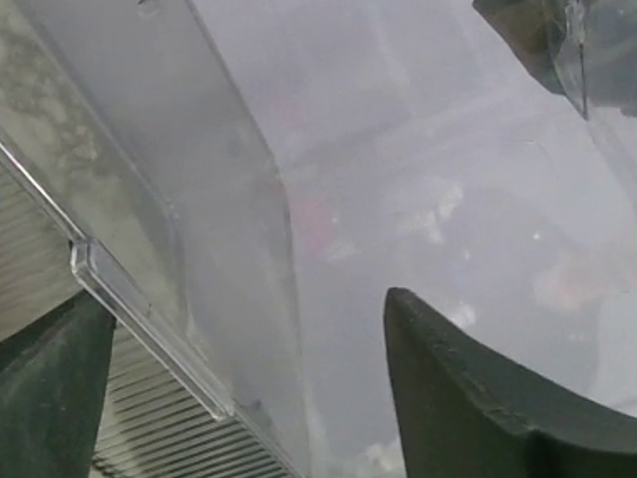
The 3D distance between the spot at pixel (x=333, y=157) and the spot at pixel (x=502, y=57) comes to 0.110 meters.
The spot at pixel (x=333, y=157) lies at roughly 0.390 meters from the camera.
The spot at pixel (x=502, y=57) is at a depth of 0.367 meters.
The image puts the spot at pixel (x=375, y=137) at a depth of 0.388 meters.
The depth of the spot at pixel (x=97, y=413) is 0.129 meters.
